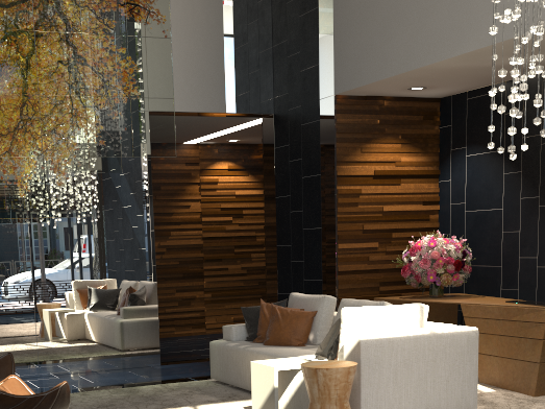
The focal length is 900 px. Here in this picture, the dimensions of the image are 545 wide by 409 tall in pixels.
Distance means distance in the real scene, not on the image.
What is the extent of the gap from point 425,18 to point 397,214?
92.0 inches

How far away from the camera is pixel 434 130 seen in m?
10.2

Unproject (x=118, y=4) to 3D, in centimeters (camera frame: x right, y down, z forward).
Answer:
(-149, -186, 918)

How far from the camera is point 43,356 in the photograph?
31.2 feet

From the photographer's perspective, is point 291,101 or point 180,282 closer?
point 291,101

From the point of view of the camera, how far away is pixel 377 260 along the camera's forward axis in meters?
9.86

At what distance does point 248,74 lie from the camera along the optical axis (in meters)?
10.8

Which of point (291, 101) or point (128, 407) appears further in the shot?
point (291, 101)

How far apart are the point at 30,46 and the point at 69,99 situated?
57 centimetres

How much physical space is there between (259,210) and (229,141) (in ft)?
3.81

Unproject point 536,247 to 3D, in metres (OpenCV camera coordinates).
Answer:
(2.50, 0.43, 8.85)

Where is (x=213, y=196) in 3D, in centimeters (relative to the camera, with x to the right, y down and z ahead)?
(-89, -10, 1370)

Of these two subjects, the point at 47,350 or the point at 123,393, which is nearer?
the point at 123,393

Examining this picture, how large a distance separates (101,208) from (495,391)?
15.2 ft

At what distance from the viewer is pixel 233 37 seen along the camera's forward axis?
10730mm

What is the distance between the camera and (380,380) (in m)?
6.34

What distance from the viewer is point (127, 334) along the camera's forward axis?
392 inches

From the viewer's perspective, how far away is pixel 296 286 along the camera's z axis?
1042cm

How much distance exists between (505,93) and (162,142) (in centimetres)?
338

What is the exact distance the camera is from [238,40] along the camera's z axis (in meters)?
10.8

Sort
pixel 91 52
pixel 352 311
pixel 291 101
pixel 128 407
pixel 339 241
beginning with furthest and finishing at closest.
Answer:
pixel 291 101 → pixel 339 241 → pixel 91 52 → pixel 128 407 → pixel 352 311

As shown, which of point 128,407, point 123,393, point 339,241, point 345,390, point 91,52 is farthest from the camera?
point 339,241

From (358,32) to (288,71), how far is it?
4.83ft
